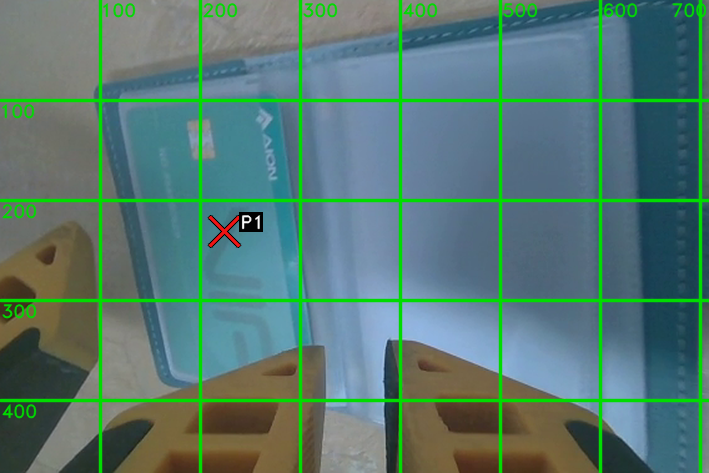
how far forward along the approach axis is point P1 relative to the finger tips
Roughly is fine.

5 centimeters

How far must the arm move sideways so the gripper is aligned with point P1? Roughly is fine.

4 centimeters to the left

